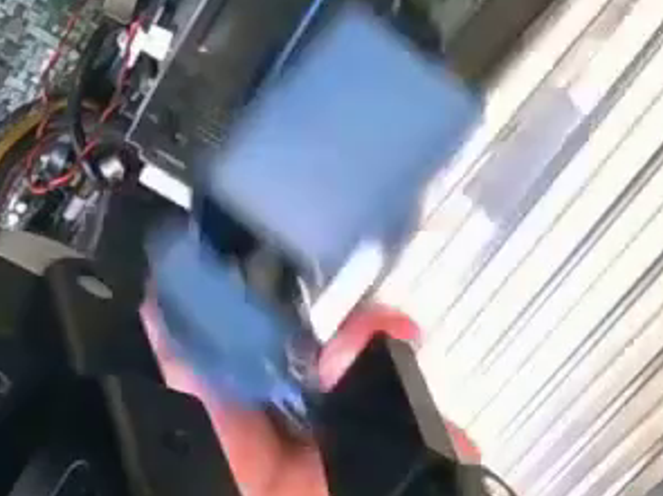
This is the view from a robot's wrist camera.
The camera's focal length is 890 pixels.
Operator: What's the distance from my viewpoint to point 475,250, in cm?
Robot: The depth is 48.9 cm.
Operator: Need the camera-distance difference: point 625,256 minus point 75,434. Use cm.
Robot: Estimated 40.8 cm.
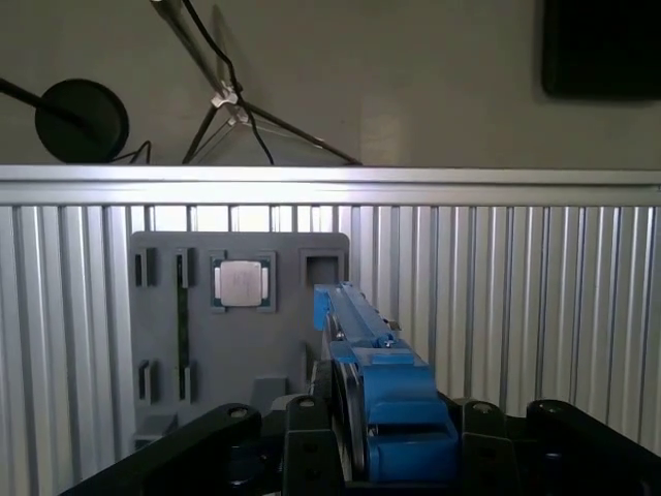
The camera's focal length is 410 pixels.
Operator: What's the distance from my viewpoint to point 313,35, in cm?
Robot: The depth is 118.5 cm.
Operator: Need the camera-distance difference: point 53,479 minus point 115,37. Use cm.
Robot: Estimated -74.4 cm.
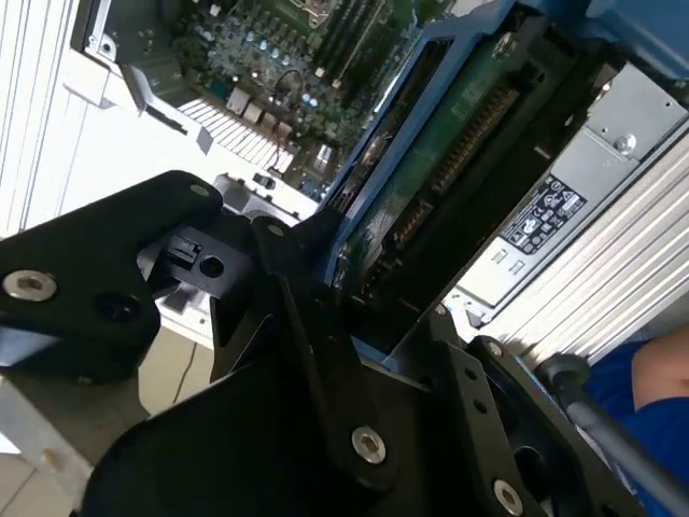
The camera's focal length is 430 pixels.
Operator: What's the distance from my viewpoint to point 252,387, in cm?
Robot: The depth is 7.6 cm.
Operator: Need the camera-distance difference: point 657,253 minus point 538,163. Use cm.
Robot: Estimated 45.5 cm.
